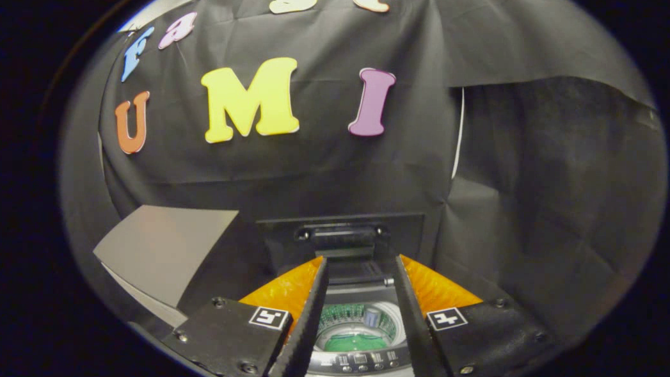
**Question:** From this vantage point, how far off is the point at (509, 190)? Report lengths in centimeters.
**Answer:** 48.7 cm

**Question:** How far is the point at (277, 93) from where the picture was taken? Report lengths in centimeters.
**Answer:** 57.5 cm

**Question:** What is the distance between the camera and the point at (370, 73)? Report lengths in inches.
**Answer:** 22.9 in

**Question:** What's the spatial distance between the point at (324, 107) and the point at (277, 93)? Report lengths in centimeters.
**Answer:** 16.7 cm

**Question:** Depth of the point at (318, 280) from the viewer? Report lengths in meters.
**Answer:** 0.118 m

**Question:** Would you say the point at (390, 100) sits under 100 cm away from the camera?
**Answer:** yep

